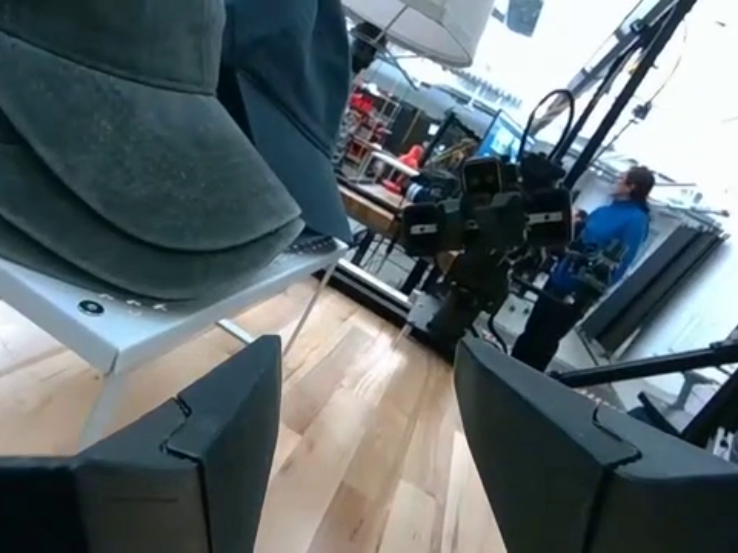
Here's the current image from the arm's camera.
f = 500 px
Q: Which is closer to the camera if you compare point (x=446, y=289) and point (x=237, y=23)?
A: point (x=237, y=23)
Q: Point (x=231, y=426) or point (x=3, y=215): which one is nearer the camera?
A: point (x=231, y=426)
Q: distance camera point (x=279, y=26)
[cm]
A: 33.0
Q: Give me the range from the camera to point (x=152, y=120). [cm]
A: 22.2
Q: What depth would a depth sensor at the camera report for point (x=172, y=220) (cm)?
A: 21.3
